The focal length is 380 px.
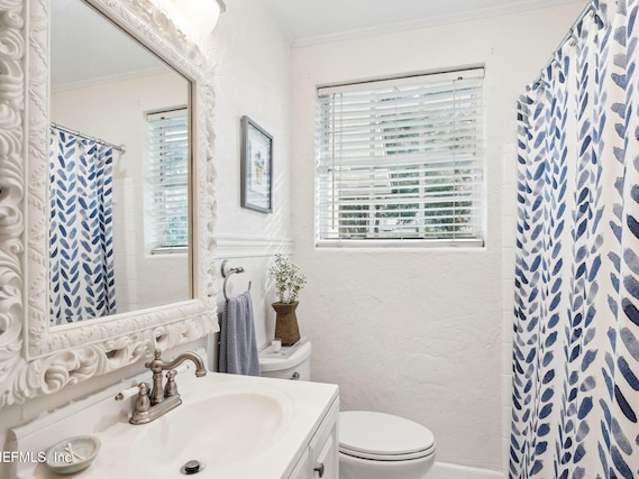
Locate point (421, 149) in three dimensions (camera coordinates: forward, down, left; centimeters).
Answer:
(212, -49, -56)

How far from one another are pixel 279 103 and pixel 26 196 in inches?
61.1

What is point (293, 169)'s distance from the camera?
2221mm

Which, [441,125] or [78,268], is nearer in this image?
[78,268]

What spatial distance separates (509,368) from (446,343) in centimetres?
31

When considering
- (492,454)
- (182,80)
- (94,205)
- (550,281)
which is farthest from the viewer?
(492,454)

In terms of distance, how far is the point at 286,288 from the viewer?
1933 millimetres

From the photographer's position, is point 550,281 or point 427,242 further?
point 427,242

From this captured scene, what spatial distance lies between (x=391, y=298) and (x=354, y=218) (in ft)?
1.64

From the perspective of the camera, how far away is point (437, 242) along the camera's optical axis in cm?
206

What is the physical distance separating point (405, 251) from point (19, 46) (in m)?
1.76

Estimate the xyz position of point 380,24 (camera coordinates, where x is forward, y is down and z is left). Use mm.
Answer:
(2077, -1164, -326)

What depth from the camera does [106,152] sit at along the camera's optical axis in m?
0.90

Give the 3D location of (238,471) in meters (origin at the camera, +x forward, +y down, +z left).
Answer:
(0.69, 0.42, 0.15)

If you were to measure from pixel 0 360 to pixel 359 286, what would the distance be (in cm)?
168

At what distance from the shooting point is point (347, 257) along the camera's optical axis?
2.13 meters

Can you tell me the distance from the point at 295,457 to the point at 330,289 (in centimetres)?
140

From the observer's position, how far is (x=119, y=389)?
2.94 feet

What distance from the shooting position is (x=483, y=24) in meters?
1.99

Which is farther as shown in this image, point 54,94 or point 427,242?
point 427,242

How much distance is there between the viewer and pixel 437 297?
79.2 inches

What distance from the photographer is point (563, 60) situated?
136cm

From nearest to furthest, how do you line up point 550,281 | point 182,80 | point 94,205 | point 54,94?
1. point 54,94
2. point 94,205
3. point 182,80
4. point 550,281
